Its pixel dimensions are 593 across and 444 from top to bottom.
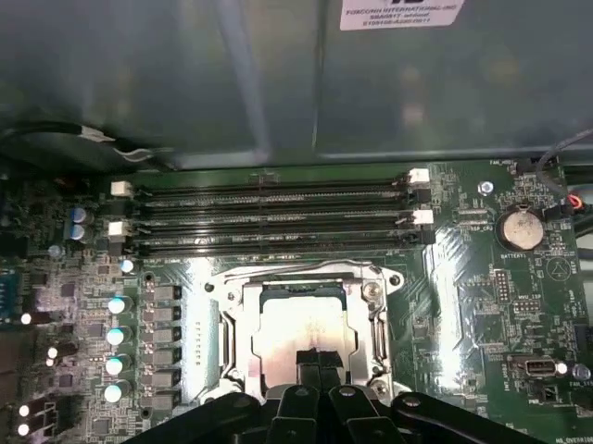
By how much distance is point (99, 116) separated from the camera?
5.85 inches

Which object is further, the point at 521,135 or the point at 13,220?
the point at 13,220

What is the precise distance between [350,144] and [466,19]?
0.283 ft

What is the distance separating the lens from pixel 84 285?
192 mm

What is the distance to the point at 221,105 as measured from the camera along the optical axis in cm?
14.3

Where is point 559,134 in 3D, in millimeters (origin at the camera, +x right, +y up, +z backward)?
(127, 44, -174)

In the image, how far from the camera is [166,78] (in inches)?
4.90

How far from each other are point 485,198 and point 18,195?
25.5 cm

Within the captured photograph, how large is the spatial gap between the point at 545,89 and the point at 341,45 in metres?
0.083

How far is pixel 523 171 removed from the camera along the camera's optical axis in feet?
0.645

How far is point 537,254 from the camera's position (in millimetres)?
189

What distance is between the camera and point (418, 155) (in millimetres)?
195

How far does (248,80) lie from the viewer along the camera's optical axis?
12.4 cm

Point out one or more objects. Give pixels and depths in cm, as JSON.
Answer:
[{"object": "cpu", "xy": [310, 336], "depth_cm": 17.7}]

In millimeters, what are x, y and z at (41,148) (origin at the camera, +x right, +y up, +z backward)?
(-117, 36, -166)

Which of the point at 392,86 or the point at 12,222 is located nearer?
the point at 392,86

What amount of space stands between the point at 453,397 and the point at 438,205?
97mm
